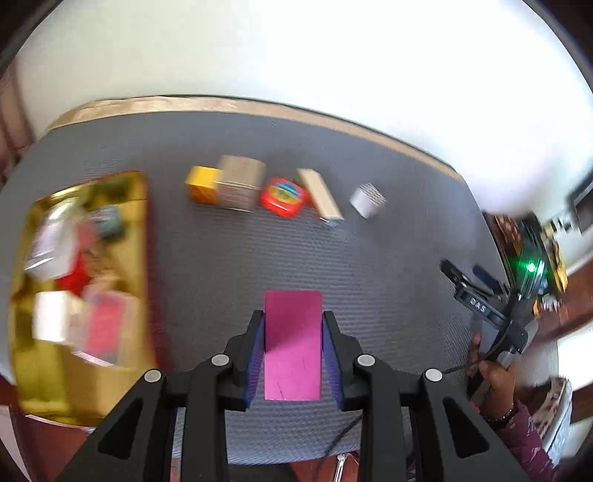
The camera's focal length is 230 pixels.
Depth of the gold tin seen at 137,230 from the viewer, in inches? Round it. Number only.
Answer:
8
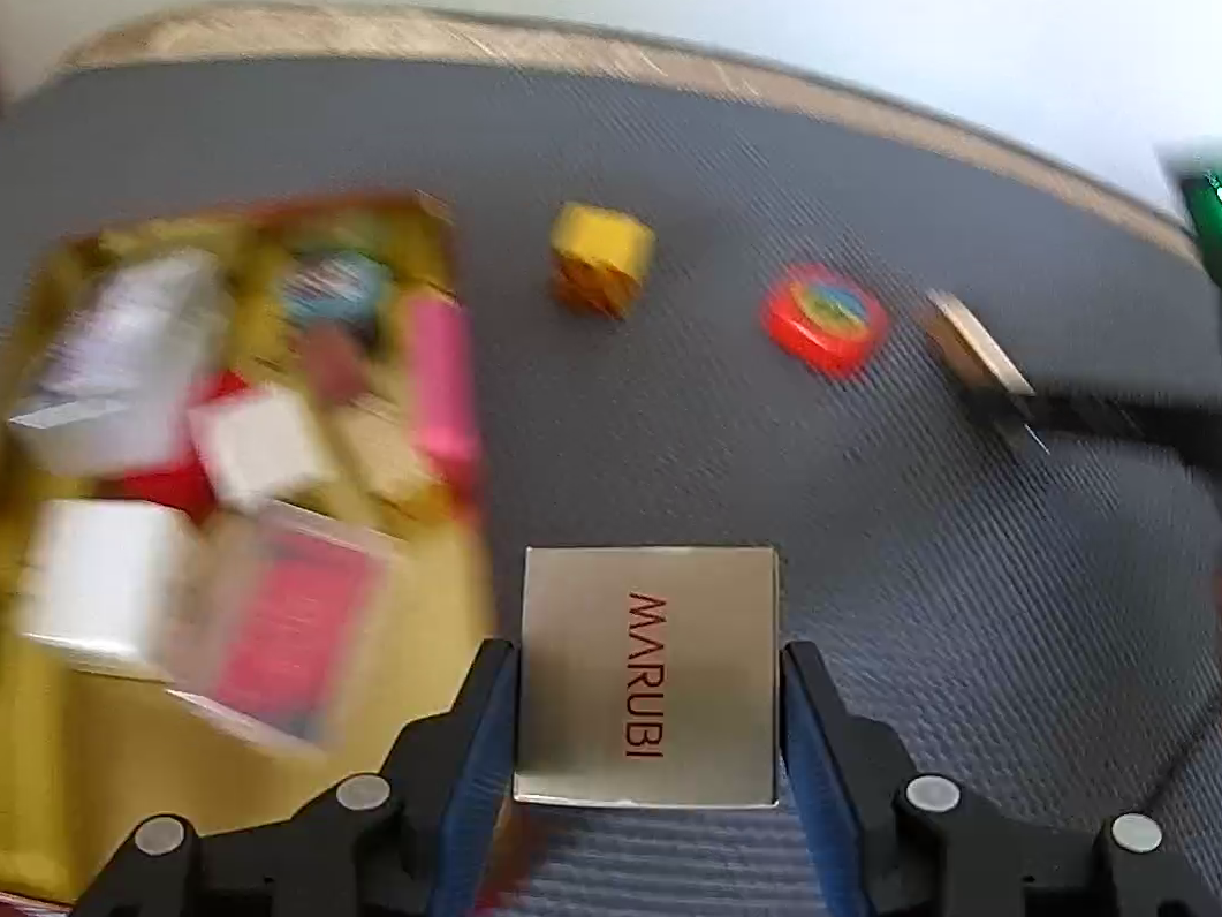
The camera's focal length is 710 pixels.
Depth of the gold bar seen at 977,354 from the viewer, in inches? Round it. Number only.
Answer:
11
